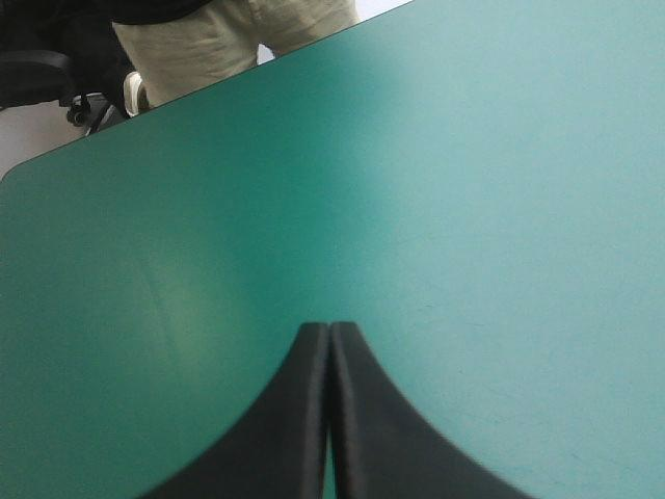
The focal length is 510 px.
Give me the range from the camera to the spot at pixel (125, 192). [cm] 63.1 centimeters.
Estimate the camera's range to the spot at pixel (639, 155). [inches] 19.2 inches.
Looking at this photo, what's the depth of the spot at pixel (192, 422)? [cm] 47.5 centimeters.
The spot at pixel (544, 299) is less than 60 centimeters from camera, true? Yes.
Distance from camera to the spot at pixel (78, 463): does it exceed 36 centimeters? Yes.
